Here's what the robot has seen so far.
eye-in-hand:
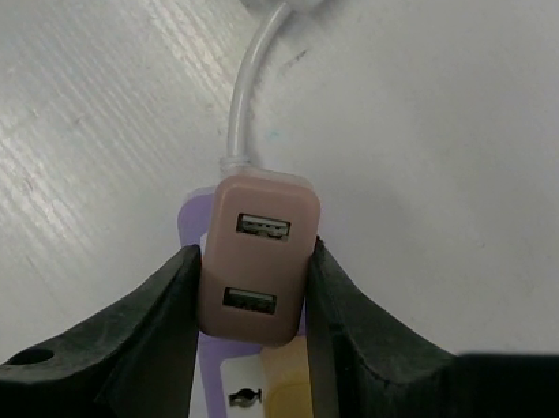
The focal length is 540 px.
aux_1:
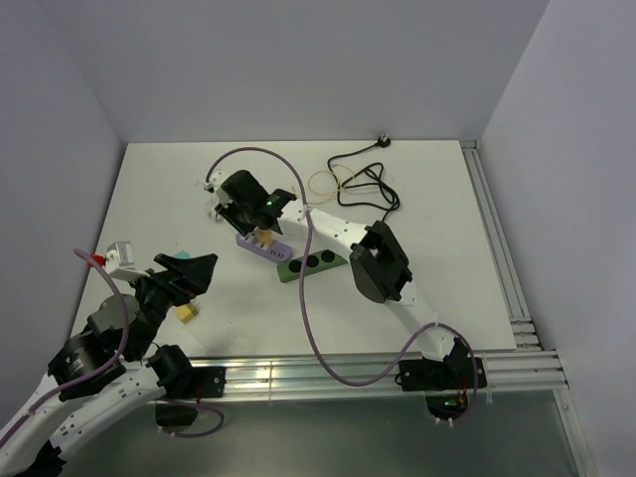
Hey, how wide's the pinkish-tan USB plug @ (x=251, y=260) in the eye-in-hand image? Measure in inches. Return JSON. {"answer_in": 1.0}
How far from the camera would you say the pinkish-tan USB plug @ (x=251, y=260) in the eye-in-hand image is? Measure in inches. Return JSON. {"answer_in": 4.9}
